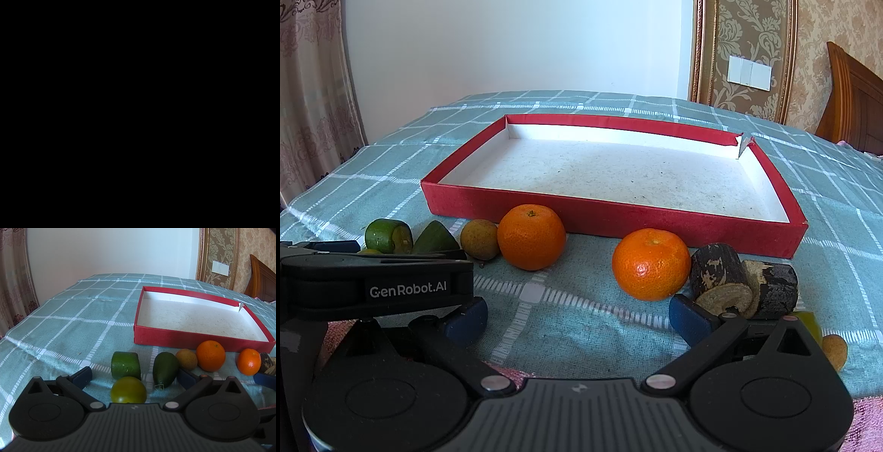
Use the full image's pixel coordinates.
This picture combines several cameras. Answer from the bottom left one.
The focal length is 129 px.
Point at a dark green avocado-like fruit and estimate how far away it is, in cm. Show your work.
Pixel: (164, 368)
Opposite edges: (160, 389), (169, 352)
Apparent span = sqrt((169 - 160)^2 + (389 - 352)^2) = 38 px
Real span: about 4.2 cm
Depth = focal length * real span / apparent span = 129 * 4.2 / 38 = 14.3 cm
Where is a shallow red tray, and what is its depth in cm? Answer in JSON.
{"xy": [181, 340], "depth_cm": 17.1}
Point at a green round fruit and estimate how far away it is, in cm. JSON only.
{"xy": [128, 391], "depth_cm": 10.4}
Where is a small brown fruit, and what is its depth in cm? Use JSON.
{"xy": [186, 359], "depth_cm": 14.6}
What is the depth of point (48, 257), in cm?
62.4
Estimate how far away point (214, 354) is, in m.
0.136
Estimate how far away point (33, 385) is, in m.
0.067
